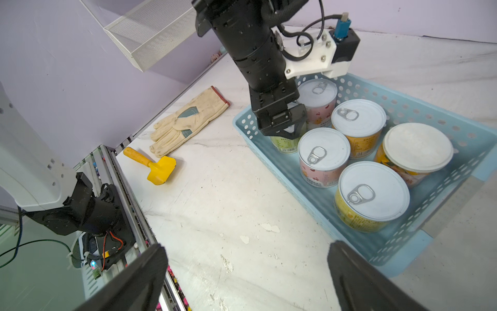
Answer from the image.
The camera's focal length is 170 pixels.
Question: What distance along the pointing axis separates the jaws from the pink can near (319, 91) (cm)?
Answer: 28.6 cm

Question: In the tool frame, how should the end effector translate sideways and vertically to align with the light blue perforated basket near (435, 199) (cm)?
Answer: right 22.7 cm / down 5.3 cm

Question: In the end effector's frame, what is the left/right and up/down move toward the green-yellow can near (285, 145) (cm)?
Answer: right 7.4 cm / down 5.2 cm

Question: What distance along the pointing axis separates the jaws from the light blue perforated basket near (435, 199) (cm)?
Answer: 10.2 cm

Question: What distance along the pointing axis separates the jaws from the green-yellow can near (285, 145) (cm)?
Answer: 24.3 cm

